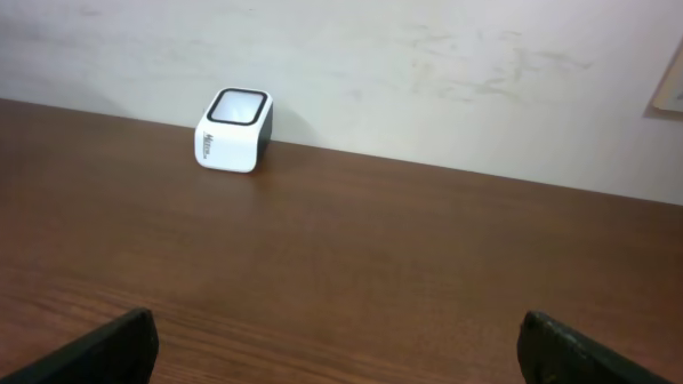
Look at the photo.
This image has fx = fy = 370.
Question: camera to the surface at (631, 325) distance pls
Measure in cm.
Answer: Depth: 35.0 cm.

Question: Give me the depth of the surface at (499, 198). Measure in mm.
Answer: I'd say 546 mm.

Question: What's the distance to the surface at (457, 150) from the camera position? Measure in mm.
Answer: That's 603 mm.

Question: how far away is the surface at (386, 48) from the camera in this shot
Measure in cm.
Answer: That's 54.9 cm.

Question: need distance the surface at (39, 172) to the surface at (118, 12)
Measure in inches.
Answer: I get 11.5 in.

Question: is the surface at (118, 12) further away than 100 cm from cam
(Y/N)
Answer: N

